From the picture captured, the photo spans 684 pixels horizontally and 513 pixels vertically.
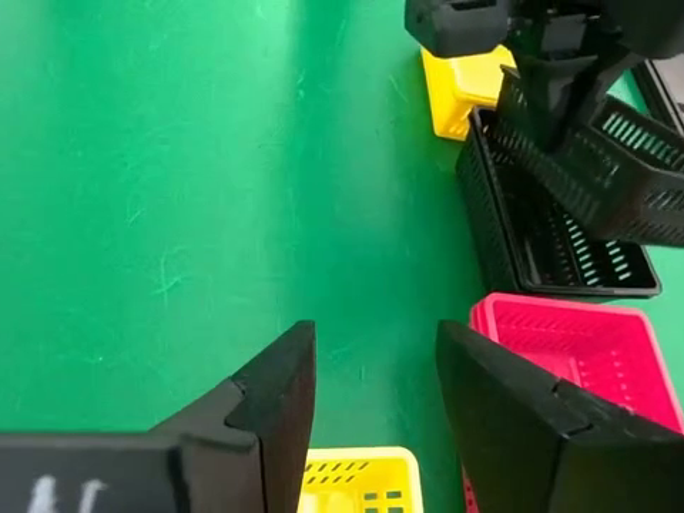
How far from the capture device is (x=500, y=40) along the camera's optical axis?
21.4cm

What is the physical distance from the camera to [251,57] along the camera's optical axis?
0.39m

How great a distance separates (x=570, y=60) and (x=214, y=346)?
247 millimetres

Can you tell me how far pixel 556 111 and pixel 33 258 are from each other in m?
0.31

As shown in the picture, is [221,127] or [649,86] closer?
[221,127]

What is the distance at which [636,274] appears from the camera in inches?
11.80

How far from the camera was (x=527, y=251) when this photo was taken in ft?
1.17

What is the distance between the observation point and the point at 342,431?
10.40 inches

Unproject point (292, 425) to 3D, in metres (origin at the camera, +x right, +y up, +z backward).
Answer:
(-0.008, -0.028, -0.076)

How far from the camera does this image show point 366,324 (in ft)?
0.99

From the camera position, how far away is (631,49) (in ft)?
0.62

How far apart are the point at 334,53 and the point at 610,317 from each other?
0.31 meters

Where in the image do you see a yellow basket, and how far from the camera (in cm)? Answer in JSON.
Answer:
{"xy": [351, 483], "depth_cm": 23.5}

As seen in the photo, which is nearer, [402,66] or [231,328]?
[231,328]

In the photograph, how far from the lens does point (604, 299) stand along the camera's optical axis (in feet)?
0.99

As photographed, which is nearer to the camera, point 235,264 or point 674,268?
point 235,264

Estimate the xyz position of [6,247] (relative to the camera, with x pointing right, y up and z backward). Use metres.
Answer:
(-0.193, 0.005, -0.259)
